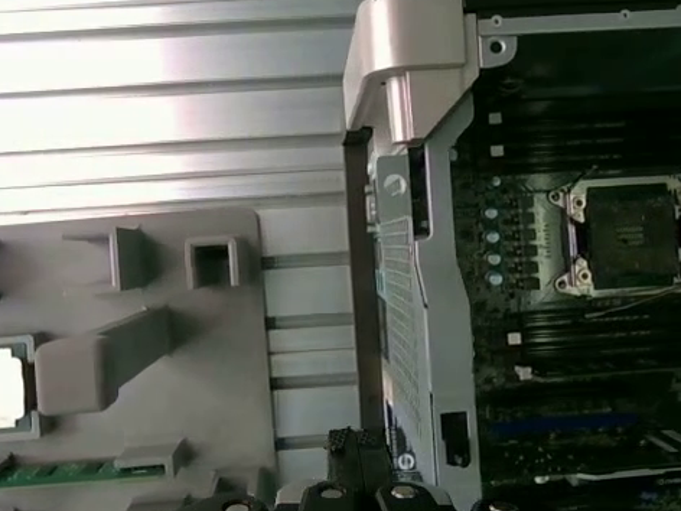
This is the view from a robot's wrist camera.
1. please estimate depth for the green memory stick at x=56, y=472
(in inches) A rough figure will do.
14 inches
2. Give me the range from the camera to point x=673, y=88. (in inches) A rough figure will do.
14 inches
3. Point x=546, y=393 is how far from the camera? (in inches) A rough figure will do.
14 inches
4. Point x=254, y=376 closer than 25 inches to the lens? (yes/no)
yes
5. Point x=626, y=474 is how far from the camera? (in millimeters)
300 millimeters
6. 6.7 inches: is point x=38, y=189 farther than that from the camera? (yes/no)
yes
